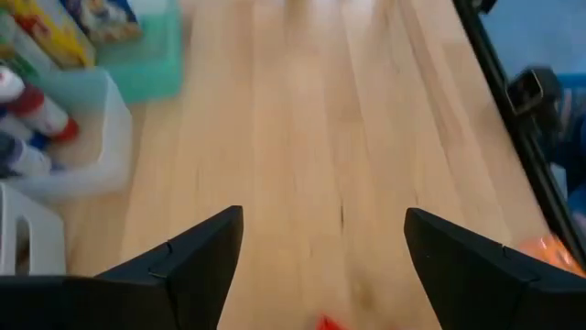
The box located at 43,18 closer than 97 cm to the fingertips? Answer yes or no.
Yes
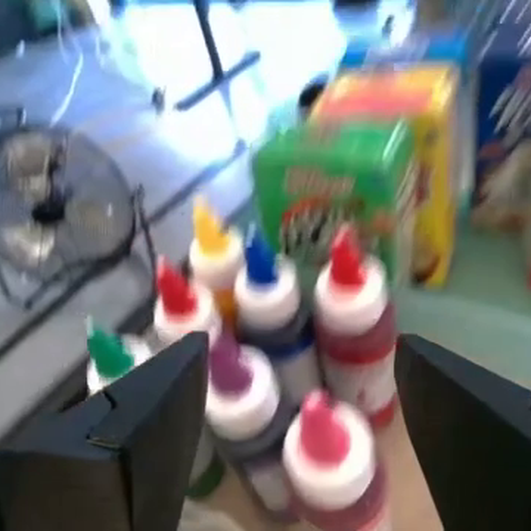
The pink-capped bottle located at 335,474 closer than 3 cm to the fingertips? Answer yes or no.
No
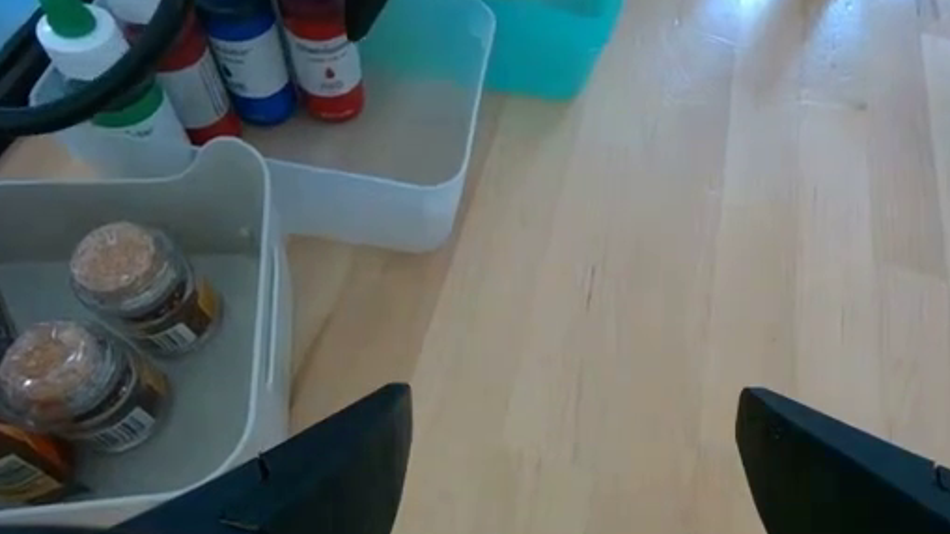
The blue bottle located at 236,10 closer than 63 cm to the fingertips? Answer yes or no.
Yes
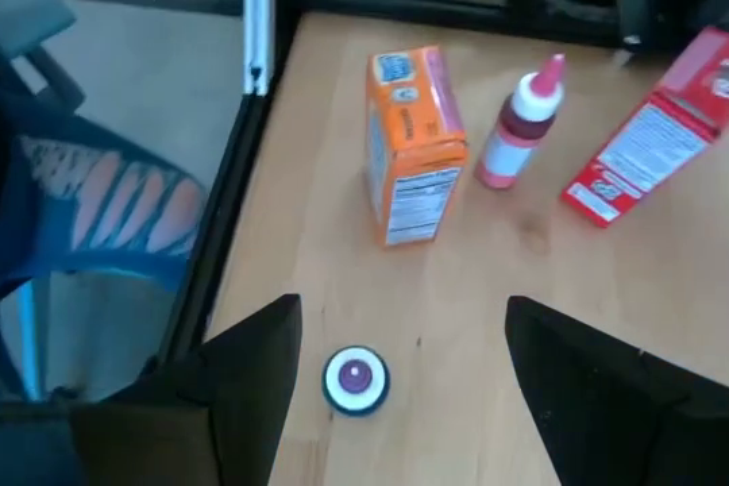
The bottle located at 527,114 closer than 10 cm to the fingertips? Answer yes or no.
No
